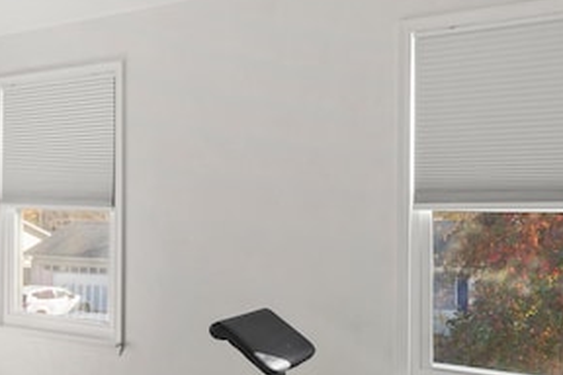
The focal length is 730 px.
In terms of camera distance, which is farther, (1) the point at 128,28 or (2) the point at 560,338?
(1) the point at 128,28

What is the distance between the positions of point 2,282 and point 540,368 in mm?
2824

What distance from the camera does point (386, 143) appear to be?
312 cm

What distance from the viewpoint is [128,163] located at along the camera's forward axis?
3.67 metres

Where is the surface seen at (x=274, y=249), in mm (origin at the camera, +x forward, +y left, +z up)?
(3298, 36, -277)

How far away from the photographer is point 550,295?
116 inches

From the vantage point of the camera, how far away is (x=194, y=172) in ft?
11.5

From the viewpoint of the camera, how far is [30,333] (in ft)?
12.9

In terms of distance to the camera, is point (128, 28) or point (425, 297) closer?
point (425, 297)

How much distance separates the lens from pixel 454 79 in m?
3.06

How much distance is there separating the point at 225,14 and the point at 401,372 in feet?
5.79

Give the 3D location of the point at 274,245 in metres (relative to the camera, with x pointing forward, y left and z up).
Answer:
(3.30, 0.04, -0.26)

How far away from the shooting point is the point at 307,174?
3254mm

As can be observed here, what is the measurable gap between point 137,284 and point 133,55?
1150mm

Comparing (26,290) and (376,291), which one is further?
(26,290)

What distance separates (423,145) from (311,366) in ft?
3.37

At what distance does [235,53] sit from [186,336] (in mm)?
1351

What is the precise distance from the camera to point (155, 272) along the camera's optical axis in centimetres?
356

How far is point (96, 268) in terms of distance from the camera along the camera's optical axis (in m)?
3.85

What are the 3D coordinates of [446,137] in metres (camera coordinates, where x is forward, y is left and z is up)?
(3.06, -0.63, 0.18)

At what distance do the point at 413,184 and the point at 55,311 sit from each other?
2.12 meters
